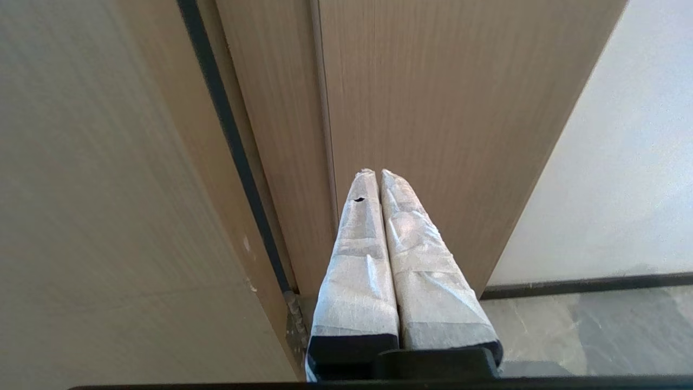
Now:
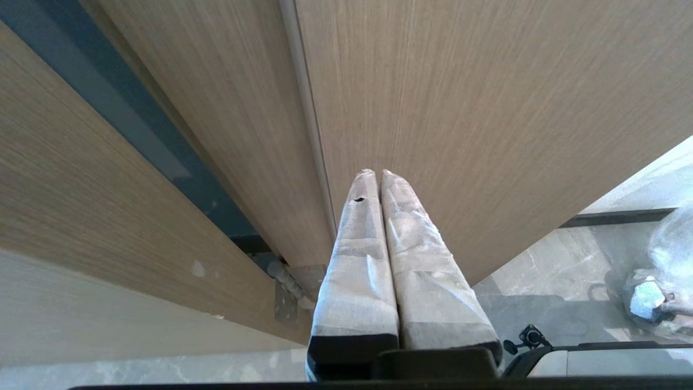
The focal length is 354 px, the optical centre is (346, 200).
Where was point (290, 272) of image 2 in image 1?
[300, 304]
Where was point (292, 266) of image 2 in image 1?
[303, 296]
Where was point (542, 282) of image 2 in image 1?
[535, 346]
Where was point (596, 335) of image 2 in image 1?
out of view
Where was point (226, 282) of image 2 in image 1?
[258, 269]
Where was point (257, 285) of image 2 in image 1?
[276, 295]
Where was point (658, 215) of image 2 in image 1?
[634, 283]
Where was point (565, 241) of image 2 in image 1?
[553, 308]
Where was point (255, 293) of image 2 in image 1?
[274, 299]
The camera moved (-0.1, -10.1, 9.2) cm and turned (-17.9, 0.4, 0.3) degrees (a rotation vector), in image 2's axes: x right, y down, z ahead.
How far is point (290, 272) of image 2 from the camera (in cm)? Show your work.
Same point in image 1: (300, 304)
Lens distortion: small
Without the rotation = (300, 304) rotated by (17.9, -0.4, -0.3) degrees = (300, 191)
Parallax in y = 191 - 272 = -81 px
Pixels from centre = 191 - 200 = -9 px
Depth = (focal length * move down - pixels from centre * move ahead) / parallax = (354 * (-10.1) - (-9) * 9.2) / (-81) = (-3575.4 - (-82.8)) / (-81) = -3492.6 / (-81) = 43.1 cm
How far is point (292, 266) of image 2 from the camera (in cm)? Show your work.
Same point in image 1: (303, 296)
Lens distortion: small
Without the rotation = (303, 296) rotated by (17.9, -0.4, -0.3) degrees = (302, 183)
Parallax in y = 183 - 266 = -83 px
Pixels from centre = 183 - 200 = -17 px
Depth = (focal length * move down - pixels from centre * move ahead) / parallax = (354 * (-10.1) - (-17) * 9.2) / (-83) = (-3575.4 - (-156.4)) / (-83) = -3419 / (-83) = 41.2 cm
